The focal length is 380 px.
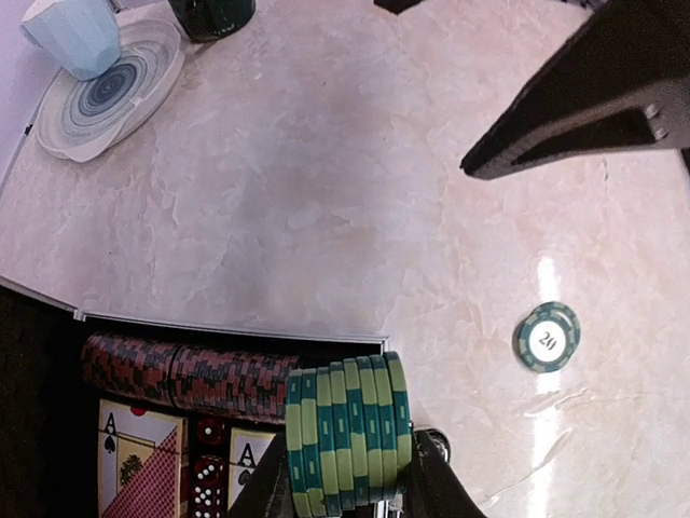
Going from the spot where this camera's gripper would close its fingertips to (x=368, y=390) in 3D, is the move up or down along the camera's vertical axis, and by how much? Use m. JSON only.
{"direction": "up", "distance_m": 0.021}

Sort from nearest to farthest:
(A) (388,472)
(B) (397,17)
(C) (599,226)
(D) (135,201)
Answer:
(A) (388,472) < (C) (599,226) < (D) (135,201) < (B) (397,17)

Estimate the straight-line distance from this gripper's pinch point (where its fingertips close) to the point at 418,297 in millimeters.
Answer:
151

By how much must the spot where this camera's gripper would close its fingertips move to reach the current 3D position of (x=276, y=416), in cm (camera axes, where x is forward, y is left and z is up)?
(8.8, 3.7, -2.9)

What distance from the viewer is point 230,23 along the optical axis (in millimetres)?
322

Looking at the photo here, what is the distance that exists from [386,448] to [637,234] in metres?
0.278

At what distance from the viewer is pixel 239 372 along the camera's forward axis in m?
0.186

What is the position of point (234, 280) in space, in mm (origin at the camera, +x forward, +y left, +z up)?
(249, 75, -14)

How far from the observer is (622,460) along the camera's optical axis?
18.6 cm

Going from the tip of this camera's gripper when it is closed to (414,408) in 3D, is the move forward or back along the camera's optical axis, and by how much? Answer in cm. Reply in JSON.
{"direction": "forward", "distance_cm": 12.0}

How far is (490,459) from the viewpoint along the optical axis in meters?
0.200

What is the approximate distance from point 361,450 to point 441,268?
18.0cm

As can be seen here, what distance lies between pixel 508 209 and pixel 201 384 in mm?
226

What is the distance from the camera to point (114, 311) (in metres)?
0.248

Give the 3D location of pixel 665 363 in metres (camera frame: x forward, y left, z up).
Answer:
(0.204, -0.235, -0.076)

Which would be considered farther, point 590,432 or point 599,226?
point 599,226

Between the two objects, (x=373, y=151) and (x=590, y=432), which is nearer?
(x=590, y=432)

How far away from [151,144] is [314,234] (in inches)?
6.98

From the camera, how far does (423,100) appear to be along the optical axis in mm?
287

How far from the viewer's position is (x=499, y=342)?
0.730 feet

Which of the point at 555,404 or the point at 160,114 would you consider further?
the point at 160,114

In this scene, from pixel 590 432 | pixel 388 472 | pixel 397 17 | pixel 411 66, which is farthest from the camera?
pixel 397 17

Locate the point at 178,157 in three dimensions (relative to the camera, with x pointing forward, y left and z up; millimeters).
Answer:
(287, 139, 85)

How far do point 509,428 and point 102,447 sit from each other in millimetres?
259

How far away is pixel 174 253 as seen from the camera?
0.259 meters

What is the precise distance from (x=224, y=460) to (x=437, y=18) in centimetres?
41.3

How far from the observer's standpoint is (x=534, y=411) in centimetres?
20.6
